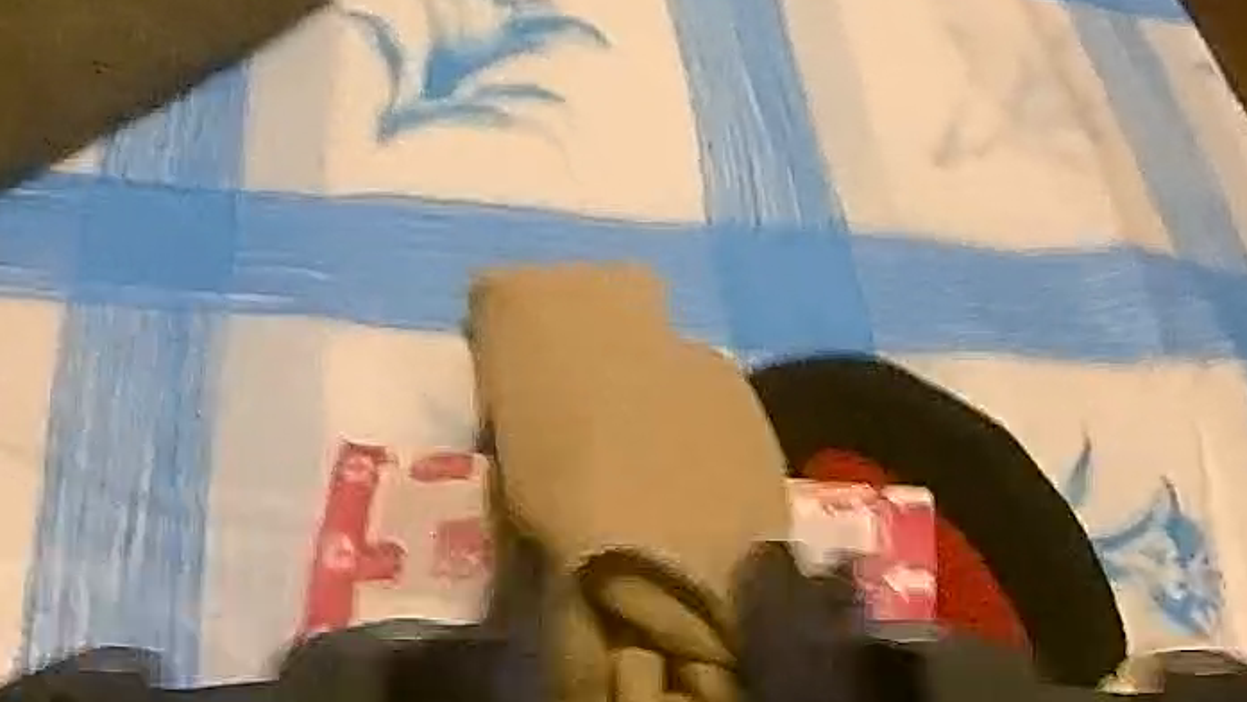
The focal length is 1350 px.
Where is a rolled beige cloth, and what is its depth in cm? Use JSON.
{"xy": [636, 448], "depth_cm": 14.0}
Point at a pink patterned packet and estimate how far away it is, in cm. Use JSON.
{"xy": [394, 520], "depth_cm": 18.4}
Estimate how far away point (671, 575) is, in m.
0.12
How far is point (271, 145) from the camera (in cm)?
22.7
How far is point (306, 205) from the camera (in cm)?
22.1
